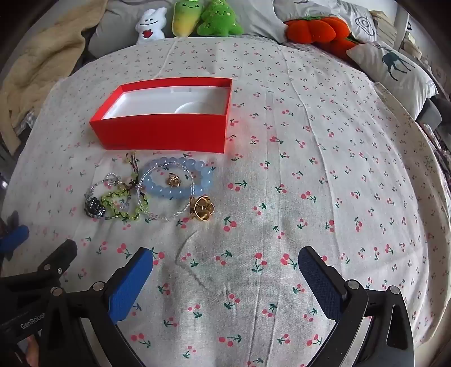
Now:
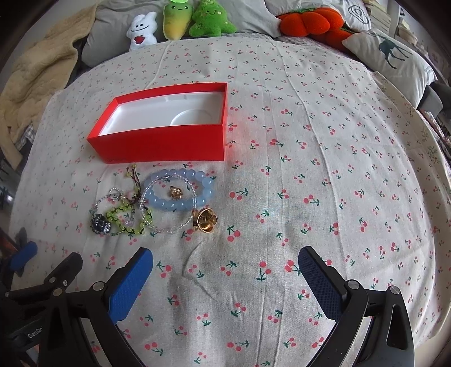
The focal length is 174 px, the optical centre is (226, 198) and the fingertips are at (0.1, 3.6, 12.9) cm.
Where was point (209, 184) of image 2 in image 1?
[208, 174]
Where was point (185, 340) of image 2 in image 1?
[174, 332]
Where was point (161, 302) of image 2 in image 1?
[151, 290]
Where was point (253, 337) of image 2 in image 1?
[246, 332]
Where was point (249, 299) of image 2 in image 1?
[243, 291]
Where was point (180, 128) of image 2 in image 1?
[184, 116]
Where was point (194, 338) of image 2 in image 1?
[184, 331]
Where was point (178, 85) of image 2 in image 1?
[183, 78]
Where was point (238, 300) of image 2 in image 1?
[232, 291]
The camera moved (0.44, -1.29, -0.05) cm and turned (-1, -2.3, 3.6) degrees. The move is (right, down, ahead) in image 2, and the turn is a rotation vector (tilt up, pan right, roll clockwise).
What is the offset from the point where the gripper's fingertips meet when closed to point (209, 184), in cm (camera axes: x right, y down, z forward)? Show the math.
Same point in image 1: (208, 174)
Lens distortion: small
With the camera's turn undone = (208, 174) rotated by (1, 2.3, -3.6) degrees = (213, 172)
Parallax in y = 172 - 184 = -12 px
Pixels from centre = 172 - 198 = -26 px
Depth = (focal length * move down - pixels from centre * move ahead) / parallax = (174 * (-1.29) - (-26) * (-0.05)) / (-12) = (-224.46 - 1.3) / (-12) = -225.76 / (-12) = 18.8 cm
Right of the camera = (x - centre x) * depth / focal length = (209 - 226) * 18.8 / 174 = -1.8 cm
Down from the camera = (y - centre y) * depth / focal length = (184 - 198) * 18.8 / 174 = -1.5 cm
Offset = (right, down, depth) - fingertips = (-1.8, -1.5, 18.8) - (0.1, 3.6, 12.9) = (-1.9, -5.1, 5.9) cm
Would closing now pinch that exact spot? no
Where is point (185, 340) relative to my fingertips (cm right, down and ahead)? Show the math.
Same point in image 1: (174, 332)
Lens distortion: too large to triangulate
Depth by eye: about 11.1 cm
Right of the camera: about -3.6 cm
Down from the camera: about 12.4 cm
Offset = (right, down, depth) - fingertips = (-3.6, 12.4, 11.1) - (0.1, 3.6, 12.9) = (-3.7, 8.8, -1.8) cm
Would closing now pinch that exact spot? no
